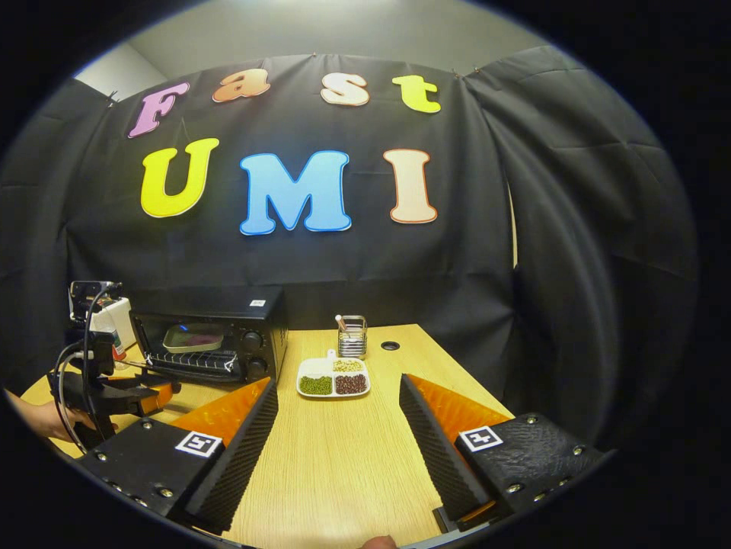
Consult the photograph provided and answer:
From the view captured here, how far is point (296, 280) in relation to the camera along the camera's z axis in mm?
703

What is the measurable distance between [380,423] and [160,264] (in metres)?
0.836

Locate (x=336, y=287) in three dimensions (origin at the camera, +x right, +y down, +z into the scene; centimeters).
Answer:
(-8.8, 4.6, 72.8)

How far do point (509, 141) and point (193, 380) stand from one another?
1317 mm

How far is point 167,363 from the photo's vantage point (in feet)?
1.197

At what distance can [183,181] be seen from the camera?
0.578 m

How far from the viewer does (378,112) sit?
666mm

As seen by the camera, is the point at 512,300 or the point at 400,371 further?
the point at 512,300

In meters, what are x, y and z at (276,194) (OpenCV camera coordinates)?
(-0.255, -0.270, 0.648)

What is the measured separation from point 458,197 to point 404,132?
31.2 cm

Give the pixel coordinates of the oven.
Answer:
[209, 339]

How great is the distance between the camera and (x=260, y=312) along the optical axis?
431 millimetres

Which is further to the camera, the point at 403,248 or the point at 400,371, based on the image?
the point at 403,248

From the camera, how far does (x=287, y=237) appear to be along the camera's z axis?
0.678 meters

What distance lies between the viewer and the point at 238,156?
1.981ft

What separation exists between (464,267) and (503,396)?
25.79 inches

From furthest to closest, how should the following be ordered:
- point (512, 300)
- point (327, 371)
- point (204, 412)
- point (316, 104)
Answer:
point (512, 300) → point (316, 104) → point (327, 371) → point (204, 412)

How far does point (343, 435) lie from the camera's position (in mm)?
316
